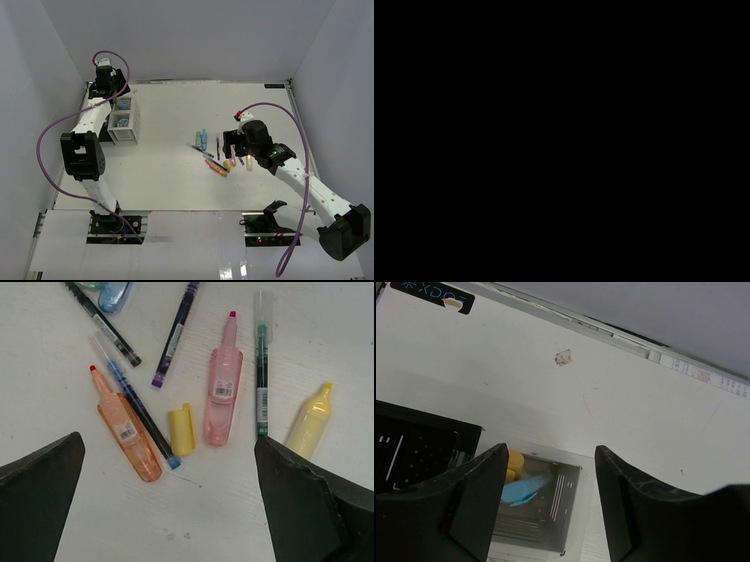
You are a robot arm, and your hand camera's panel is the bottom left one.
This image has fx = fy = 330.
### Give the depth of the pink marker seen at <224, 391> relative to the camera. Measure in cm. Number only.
27.5

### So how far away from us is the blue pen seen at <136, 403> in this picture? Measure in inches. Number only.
11.3

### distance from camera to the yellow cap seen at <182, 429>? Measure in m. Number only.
0.275

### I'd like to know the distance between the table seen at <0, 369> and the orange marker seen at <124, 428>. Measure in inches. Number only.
5.4

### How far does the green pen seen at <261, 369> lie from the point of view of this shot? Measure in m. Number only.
0.276

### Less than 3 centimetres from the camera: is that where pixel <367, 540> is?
no

